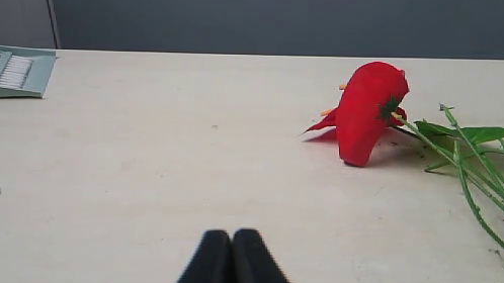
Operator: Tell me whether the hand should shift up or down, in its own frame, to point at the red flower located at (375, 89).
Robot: Down
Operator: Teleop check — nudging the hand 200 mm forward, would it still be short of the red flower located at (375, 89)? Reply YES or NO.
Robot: YES
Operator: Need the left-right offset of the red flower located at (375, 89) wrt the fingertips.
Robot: Right 12.4 cm
